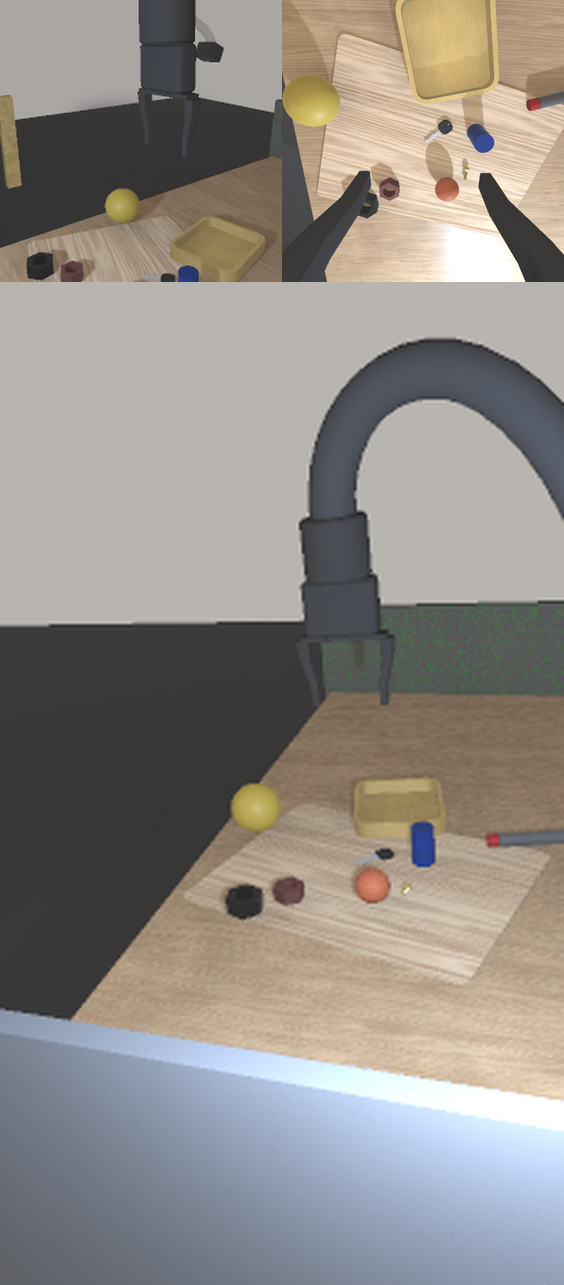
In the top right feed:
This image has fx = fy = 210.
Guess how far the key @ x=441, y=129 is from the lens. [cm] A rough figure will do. The z-distance from the camera to the key @ x=441, y=129 is 33 cm.
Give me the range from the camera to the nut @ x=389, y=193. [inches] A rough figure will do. Along the camera's viewing axis, the nut @ x=389, y=193 is 14 in out.
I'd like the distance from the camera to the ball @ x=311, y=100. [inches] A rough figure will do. The ball @ x=311, y=100 lies at roughly 10 in from the camera.
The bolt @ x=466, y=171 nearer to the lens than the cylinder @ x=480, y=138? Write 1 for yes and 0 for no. 0
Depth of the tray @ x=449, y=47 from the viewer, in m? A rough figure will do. Looking through the camera, the tray @ x=449, y=47 is about 0.28 m away.
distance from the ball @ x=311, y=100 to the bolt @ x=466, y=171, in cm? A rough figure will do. Taking depth into account, the ball @ x=311, y=100 and the bolt @ x=466, y=171 are 25 cm apart.
